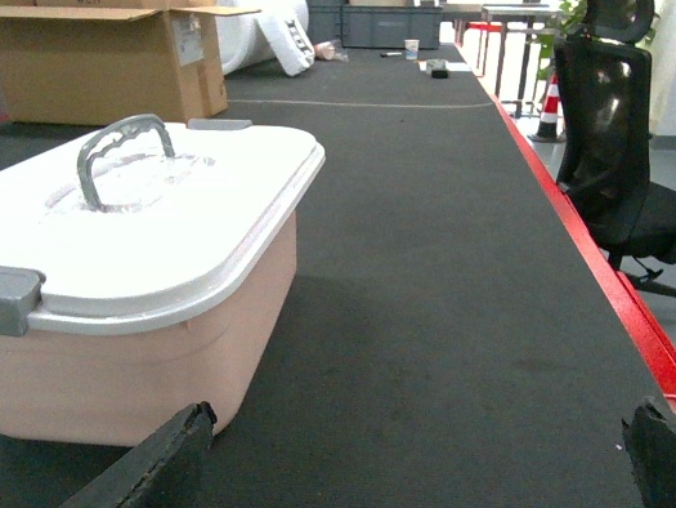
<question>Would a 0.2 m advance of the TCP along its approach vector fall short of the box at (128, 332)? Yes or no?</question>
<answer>no</answer>
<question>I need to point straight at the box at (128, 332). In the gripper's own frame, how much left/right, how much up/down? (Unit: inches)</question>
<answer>Go 5.2 in to the left and 2.8 in down.</answer>
